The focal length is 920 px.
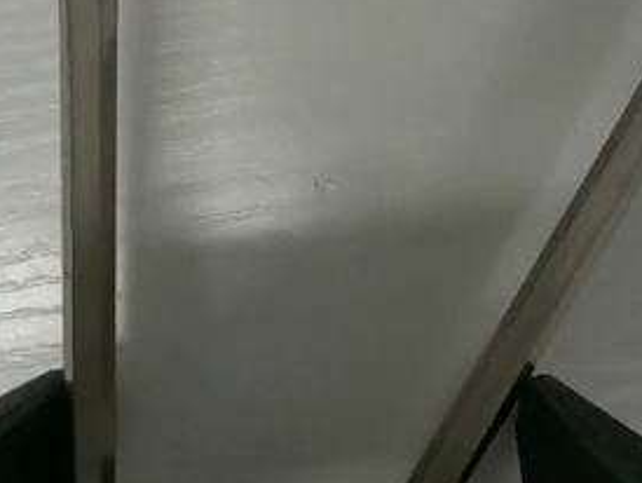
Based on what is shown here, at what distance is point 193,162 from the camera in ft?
0.489

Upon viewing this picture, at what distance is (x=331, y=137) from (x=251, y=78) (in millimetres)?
16

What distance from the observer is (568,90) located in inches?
5.75

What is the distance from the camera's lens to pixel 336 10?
147 millimetres

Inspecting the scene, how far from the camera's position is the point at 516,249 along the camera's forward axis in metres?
0.148

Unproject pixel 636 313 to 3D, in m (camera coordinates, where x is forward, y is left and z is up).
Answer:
(0.147, -0.051, -0.012)

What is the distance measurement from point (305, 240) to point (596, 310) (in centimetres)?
4.8

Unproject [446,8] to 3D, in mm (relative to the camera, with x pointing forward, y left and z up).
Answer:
(146, -20, 37)

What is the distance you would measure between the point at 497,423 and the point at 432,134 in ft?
0.158

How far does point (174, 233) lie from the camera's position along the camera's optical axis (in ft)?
0.492

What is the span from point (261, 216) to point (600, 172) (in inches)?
2.16

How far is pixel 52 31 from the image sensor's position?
0.489ft

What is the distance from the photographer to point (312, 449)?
151mm

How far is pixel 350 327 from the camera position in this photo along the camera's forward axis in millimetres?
150

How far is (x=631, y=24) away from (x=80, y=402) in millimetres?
108

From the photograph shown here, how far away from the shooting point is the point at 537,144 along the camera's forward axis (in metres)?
0.147

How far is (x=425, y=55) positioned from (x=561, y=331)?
0.162ft

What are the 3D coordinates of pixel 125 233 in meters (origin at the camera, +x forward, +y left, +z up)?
(0.150, 0.032, 0.001)
